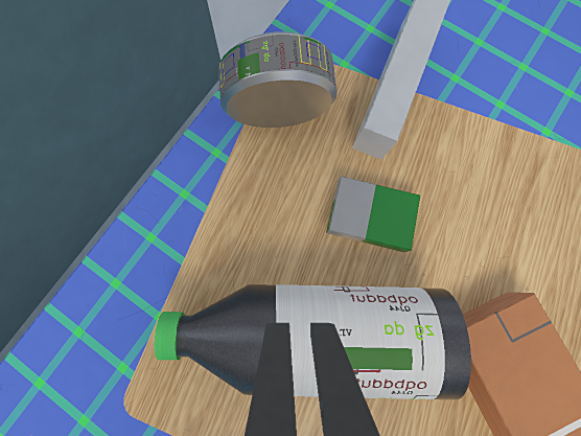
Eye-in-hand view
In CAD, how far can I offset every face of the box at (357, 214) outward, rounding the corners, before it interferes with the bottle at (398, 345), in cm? 2.9 centimeters
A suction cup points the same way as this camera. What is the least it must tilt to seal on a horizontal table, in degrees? 10 degrees
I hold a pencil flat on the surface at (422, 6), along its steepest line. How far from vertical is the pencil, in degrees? 90 degrees
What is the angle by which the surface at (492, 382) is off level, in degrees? 0 degrees
